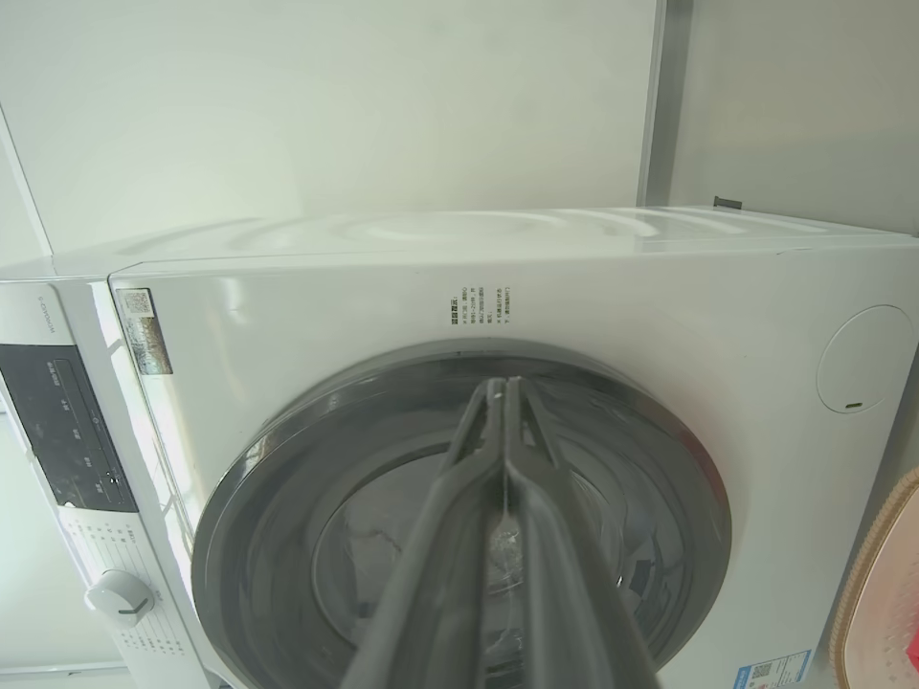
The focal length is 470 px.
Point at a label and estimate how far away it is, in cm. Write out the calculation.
Pixel: (481, 304)
Edges: (448, 305), (511, 305)
Size in the image = 511 − 448 = 63 px
Real size ≈ 5.2 cm
Depth = focal length × real size / size in the image = 470 × 5.2 / 63 = 38.8 cm
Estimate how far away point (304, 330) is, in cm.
37.7
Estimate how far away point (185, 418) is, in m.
0.389
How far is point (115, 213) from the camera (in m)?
0.874
